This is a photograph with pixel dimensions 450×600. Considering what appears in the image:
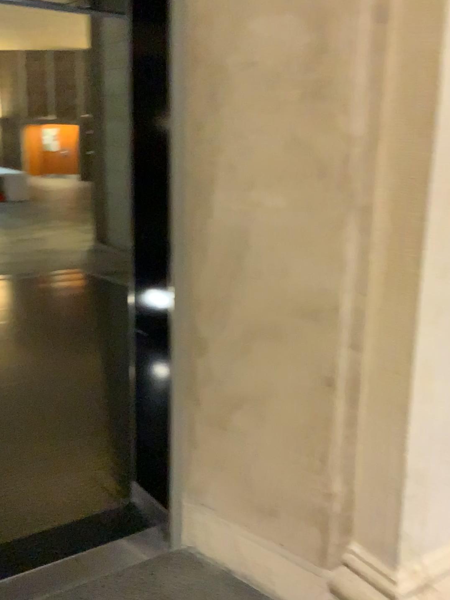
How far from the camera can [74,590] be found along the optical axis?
223cm

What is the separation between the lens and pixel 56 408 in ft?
12.4

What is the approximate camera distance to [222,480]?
2280 mm

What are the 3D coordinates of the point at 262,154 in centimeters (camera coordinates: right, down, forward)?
(11, -42, 193)

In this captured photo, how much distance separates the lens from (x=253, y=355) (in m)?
2.09

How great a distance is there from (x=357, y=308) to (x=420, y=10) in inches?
30.9

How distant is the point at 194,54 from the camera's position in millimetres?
2028

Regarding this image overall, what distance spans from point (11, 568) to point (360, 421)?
1306mm

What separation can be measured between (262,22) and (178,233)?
690 mm

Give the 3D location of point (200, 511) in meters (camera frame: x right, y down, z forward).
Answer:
(-0.09, 0.74, 2.38)

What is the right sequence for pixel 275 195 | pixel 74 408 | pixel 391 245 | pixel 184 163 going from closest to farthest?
pixel 391 245 < pixel 275 195 < pixel 184 163 < pixel 74 408

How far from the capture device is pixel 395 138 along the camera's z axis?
171cm

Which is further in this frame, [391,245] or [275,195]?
[275,195]

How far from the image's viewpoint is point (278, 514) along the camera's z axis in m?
2.14

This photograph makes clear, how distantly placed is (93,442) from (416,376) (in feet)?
6.53

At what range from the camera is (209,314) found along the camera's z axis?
7.14ft

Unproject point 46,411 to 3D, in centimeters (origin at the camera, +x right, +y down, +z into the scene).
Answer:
(-98, 61, 373)

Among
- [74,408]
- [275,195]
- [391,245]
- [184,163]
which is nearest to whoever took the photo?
[391,245]

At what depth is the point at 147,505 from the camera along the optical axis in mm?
2671

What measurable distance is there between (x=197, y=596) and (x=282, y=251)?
3.80ft

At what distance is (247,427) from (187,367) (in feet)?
0.97

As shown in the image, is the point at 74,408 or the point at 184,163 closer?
the point at 184,163
